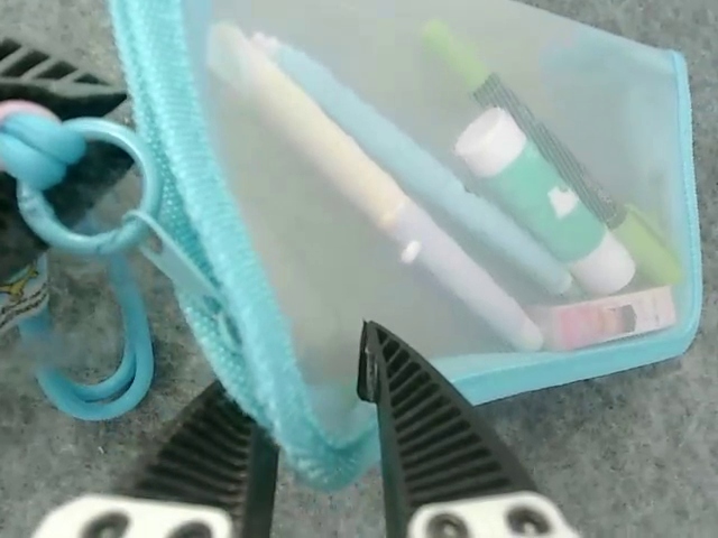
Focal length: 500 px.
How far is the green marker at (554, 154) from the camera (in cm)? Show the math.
Actual size ≈ 15.5 cm
Opposite edges: (428, 23), (678, 281)
Size in pixels = sqrt((678 - 428)^2 + (281 - 23)^2) = 359 px
Distance = focal length * actual size / size in pixels = 500 * 15.5 / 359 = 21.6 cm
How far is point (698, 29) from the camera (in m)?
0.259
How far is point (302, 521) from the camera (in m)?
0.179
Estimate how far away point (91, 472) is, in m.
0.170
